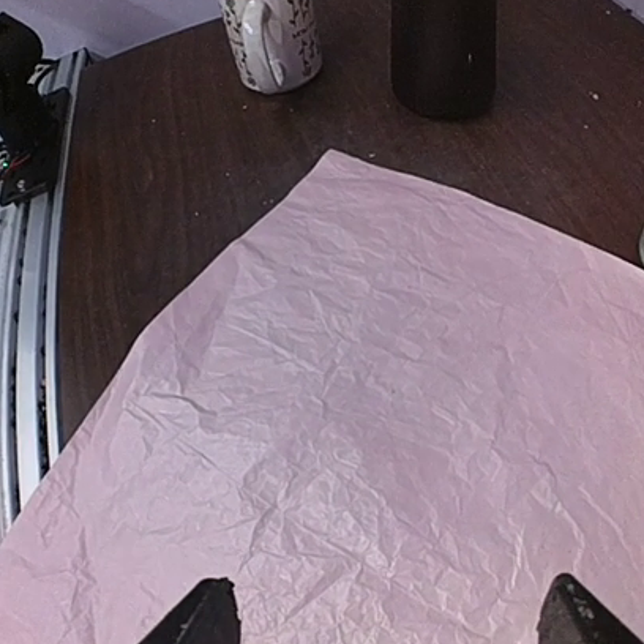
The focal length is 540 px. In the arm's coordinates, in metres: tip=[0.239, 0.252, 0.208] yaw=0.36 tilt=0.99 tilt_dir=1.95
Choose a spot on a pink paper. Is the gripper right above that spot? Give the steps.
Pink paper: at (417, 406)
Where the gripper would land: (400, 622)
Offset right in the image ~ 0.012 m
Offset up in the image ~ 0.126 m
Image right, in the arm's axes = (cos(yaw), sin(yaw)) = (cos(0.36), sin(0.36)) = (0.936, 0.352)
Image up, in the arm's axes = (-sin(yaw), cos(yaw)) = (-0.352, 0.936)
Move = offset right * image right + offset up * image up = 0.012 * (0.936, 0.352) + 0.126 * (-0.352, 0.936) = (-0.033, 0.122) m
New position = tip + move = (0.239, 0.252) + (-0.033, 0.122) = (0.206, 0.374) m
Distance to move = sqrt((-0.033)**2 + 0.122**2) = 0.126 m
Lined up (within 0.02 m)? 0.126 >= 0.02, so no
